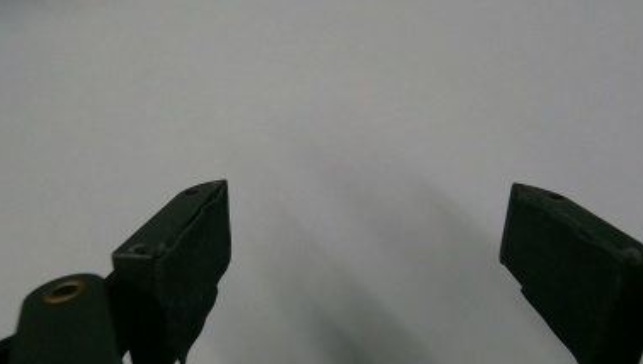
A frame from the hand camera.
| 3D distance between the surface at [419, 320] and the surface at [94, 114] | 198 millimetres |
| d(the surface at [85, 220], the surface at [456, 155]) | 175 millimetres |
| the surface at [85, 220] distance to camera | 168 millimetres |
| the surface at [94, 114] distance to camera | 206 millimetres |
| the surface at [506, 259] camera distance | 100 millimetres |
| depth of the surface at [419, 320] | 137 millimetres |
